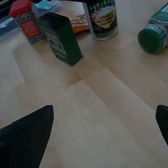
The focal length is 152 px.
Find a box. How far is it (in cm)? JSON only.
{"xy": [60, 38], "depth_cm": 23.4}
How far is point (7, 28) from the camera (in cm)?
42.8
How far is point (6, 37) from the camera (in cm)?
41.7
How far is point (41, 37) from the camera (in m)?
0.352
